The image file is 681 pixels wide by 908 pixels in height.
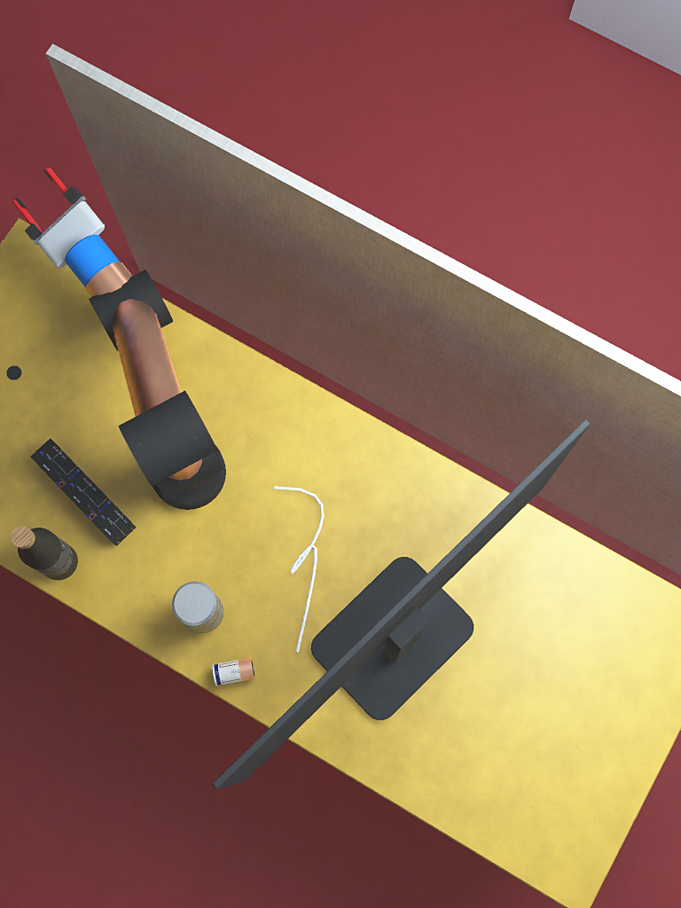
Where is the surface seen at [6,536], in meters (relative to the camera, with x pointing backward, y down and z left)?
(-1.947, 0.132, 0.535)

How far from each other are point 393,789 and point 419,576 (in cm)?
32.8

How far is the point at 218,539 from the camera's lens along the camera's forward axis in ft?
6.375

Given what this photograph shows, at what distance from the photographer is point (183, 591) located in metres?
1.801

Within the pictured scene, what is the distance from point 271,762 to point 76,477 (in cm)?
88.2

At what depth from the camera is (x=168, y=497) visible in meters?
1.853

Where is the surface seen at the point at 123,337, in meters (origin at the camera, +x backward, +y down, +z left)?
(-1.793, -0.172, 0.320)

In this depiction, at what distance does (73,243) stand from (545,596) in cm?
93.0

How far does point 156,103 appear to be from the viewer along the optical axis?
1882 mm

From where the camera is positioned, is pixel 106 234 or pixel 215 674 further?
pixel 106 234

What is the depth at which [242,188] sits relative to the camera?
1.965 m

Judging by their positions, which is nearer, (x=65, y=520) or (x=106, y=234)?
(x=65, y=520)

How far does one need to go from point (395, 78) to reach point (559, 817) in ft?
5.893

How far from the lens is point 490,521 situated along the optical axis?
144.2 centimetres

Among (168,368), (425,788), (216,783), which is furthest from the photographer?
(425,788)

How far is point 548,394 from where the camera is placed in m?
2.052

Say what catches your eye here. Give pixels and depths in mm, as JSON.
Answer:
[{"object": "battery", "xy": [233, 671], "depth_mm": 1861}]

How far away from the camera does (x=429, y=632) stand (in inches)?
74.64
